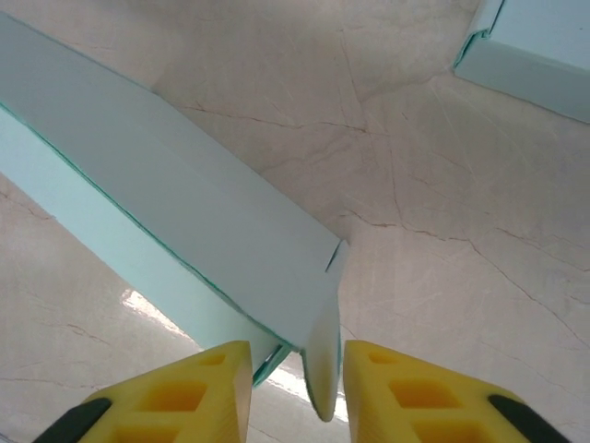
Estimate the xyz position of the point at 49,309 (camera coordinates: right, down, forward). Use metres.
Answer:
(-0.160, 0.058, 0.238)

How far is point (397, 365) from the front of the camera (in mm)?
75

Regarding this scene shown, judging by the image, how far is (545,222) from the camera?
0.189 m

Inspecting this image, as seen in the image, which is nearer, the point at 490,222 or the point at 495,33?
the point at 495,33

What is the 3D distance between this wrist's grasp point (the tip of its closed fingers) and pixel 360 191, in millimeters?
129

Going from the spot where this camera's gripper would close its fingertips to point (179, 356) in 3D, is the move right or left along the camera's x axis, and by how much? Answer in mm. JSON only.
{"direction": "left", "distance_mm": 71}

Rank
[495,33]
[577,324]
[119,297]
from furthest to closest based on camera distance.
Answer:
[119,297]
[577,324]
[495,33]

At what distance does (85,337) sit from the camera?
0.768 ft

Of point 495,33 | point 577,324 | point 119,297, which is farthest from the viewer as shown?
point 119,297

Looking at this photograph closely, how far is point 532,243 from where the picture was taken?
0.191m

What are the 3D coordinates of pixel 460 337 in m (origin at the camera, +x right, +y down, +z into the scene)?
(0.093, 0.063, 0.198)

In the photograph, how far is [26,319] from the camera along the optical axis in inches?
9.48

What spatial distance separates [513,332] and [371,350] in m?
0.154

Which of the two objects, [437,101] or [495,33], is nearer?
[495,33]

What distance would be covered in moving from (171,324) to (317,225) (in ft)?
0.362

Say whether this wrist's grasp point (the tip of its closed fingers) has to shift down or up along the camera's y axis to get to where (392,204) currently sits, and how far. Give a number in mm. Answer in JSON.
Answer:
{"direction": "up", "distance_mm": 45}

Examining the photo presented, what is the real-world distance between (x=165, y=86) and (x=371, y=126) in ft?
0.416

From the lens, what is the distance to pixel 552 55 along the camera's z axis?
0.493 ft

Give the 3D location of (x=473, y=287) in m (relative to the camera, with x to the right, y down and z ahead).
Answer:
(0.099, 0.035, 0.196)

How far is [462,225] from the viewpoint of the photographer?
19.6 centimetres

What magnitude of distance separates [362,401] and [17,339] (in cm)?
26.8

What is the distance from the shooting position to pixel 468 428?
0.057 metres

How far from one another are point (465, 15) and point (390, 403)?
0.209 metres

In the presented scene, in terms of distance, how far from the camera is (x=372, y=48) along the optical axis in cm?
20.1

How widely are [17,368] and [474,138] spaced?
32.2 cm

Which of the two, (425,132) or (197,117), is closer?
(425,132)

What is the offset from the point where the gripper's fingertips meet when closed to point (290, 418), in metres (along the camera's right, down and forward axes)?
(-0.001, 0.081, 0.121)
